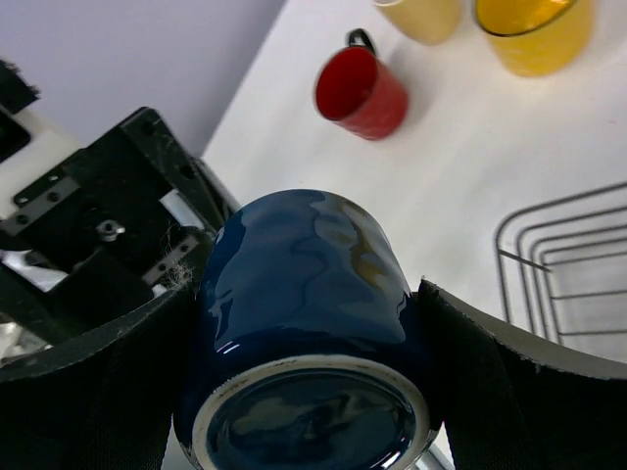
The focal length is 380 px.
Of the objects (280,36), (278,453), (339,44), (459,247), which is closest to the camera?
(278,453)

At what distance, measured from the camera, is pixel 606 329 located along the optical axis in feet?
1.05

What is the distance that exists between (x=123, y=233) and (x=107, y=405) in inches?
6.94

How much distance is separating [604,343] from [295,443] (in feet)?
1.08

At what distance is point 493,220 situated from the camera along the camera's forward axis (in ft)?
1.28

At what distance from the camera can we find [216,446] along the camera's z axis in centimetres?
10.3

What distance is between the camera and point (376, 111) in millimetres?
431

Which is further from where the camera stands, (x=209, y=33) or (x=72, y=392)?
(x=209, y=33)

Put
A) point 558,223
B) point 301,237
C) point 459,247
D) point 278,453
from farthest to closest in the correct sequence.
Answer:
1. point 459,247
2. point 558,223
3. point 301,237
4. point 278,453

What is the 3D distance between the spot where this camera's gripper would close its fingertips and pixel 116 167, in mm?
149

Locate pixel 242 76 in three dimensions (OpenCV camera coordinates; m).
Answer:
(-0.138, -0.317, 0.760)

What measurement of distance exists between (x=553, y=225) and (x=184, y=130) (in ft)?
2.16

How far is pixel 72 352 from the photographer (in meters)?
0.08

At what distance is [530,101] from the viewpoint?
15.11 inches

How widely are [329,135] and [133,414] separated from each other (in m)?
0.50

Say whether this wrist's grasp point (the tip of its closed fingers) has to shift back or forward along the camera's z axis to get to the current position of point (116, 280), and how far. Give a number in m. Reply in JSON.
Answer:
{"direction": "forward", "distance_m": 0.088}

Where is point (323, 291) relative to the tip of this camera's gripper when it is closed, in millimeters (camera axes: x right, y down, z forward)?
(5, -5, -43)

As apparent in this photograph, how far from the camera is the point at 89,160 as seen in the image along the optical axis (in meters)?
0.22

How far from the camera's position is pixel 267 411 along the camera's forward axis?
0.10 meters

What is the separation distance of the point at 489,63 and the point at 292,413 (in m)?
0.44

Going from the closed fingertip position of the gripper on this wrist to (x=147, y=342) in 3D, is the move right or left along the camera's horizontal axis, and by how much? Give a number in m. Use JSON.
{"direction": "left", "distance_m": 0.042}

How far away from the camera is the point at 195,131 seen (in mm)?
776

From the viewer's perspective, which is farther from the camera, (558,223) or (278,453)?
(558,223)

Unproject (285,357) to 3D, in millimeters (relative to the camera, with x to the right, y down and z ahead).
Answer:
(-6, 30, 93)

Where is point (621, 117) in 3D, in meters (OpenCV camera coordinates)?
(0.274, -0.104, 0.334)

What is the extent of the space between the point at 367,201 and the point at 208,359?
0.41 m

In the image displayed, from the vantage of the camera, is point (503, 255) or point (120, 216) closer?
point (120, 216)
